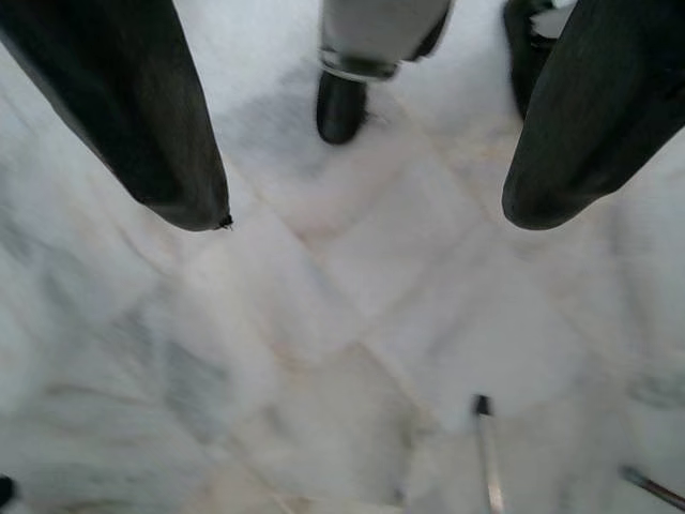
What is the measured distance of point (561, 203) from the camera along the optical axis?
0.09 meters

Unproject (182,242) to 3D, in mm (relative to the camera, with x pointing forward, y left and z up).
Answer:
(653, 248, 36)

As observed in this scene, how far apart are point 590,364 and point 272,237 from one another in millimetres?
636

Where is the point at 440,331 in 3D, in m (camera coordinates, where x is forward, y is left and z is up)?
(0.703, -0.160, -0.108)

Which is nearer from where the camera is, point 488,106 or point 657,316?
point 488,106

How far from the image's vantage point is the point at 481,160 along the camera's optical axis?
0.64 meters

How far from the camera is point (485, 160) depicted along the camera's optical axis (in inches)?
25.27

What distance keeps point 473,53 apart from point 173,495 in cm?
92.5

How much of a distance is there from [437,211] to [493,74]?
0.21 metres

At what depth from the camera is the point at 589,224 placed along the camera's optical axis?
2.312 feet

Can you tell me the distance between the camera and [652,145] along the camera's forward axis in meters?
0.07

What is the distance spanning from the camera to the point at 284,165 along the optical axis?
2.076 ft

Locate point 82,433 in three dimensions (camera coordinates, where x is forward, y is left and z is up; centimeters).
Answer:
(78.9, 48.7, -31.2)

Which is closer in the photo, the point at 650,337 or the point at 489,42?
the point at 489,42

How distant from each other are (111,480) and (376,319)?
0.61 m

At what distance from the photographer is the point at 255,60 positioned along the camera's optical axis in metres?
0.60

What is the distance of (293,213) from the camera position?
649mm

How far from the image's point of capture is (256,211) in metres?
0.65

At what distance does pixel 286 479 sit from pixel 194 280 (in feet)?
1.31

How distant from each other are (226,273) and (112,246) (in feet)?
0.58
